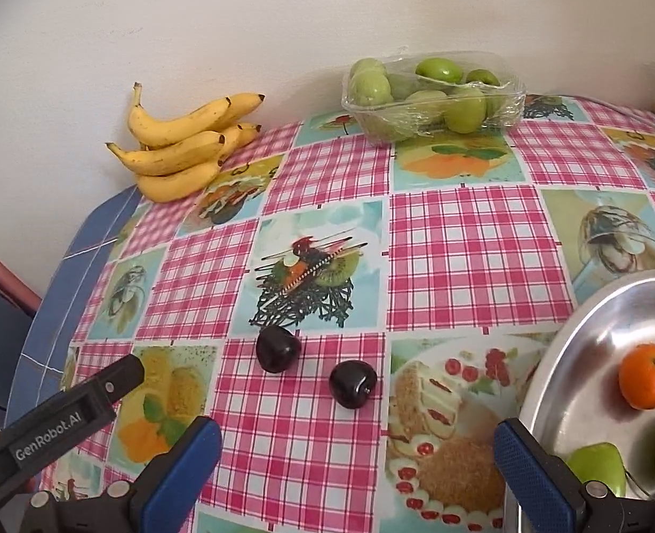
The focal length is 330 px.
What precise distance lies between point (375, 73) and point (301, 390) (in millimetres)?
304

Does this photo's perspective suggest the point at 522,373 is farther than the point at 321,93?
No

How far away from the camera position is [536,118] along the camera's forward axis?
0.293 metres

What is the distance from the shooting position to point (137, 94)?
0.380 metres

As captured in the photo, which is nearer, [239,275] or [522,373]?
[522,373]

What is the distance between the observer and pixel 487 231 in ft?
0.715

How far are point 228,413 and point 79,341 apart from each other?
29.1 cm

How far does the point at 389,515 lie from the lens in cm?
13.1

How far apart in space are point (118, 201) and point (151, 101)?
0.786 feet

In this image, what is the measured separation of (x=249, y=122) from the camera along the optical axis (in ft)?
1.456

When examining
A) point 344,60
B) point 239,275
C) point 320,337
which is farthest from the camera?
point 344,60

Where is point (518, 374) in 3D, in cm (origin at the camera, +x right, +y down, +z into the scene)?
(10.7, 5.7, 15.3)

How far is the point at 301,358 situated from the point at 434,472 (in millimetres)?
111

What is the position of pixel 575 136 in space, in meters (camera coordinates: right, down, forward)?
(0.253, -0.152, 0.256)

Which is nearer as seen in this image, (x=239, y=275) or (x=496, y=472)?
(x=496, y=472)

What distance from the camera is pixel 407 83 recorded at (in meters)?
0.292

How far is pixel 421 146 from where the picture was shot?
304 millimetres

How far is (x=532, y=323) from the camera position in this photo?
0.168 meters

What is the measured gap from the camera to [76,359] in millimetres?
317

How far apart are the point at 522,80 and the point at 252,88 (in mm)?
357

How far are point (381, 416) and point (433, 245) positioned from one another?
4.88 inches

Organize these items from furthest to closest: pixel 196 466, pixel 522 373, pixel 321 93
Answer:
pixel 321 93 > pixel 522 373 > pixel 196 466

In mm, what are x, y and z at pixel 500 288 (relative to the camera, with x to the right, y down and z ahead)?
(110, 11, 190)
